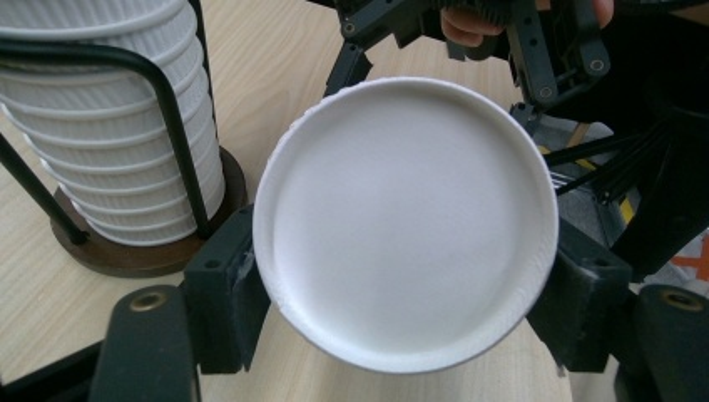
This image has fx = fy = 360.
Could you estimate how far pixel <137, 71> is from the camera? Give it in m.
Close to 0.121 metres.

Estimate the camera's range to pixel <684, 257>. Give it in m.
The camera is 1.030 metres from pixel <684, 257>.

Work out how far pixel <171, 133> is from the camera's viewpoint. Give it in m.
It's 0.146 metres away.

Estimate the distance from the camera to pixel <30, 364>. Give it in m.
Close to 0.166 metres.

the depth at pixel <323, 129>? Give it in m.
I'd estimate 0.071 metres.

Tell me the distance from the camera to pixel <29, 161>. Give it in m.
0.233 metres or so.

Determine whether pixel <141, 101> is positioned at a distance of less than 0.19 metres from the camera. (Y/N)
Y

What distance is there between pixel <30, 364> and pixel <137, 71>? Give it in m.
Estimated: 0.148 metres.

